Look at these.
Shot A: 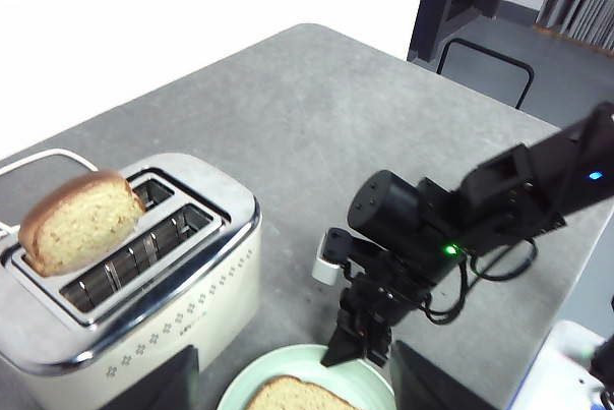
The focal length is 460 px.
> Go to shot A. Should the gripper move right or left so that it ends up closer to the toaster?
left
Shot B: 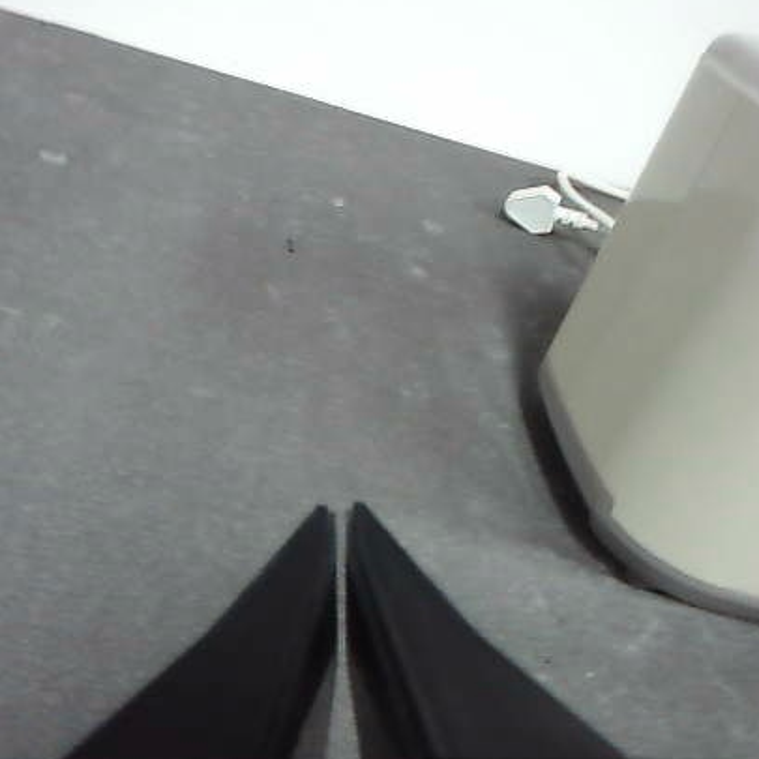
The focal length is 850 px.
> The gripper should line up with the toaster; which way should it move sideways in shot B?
right
